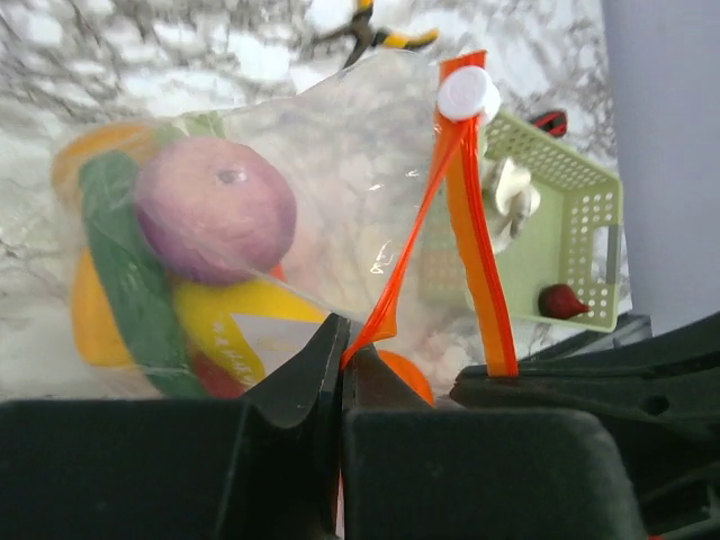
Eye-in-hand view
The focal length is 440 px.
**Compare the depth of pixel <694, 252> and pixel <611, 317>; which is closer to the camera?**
pixel <611, 317>

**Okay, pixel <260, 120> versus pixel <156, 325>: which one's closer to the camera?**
pixel <156, 325>

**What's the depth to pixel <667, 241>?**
75.5 cm

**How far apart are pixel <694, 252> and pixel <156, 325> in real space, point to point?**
83.0 cm

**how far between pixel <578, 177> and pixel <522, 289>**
17.0 cm

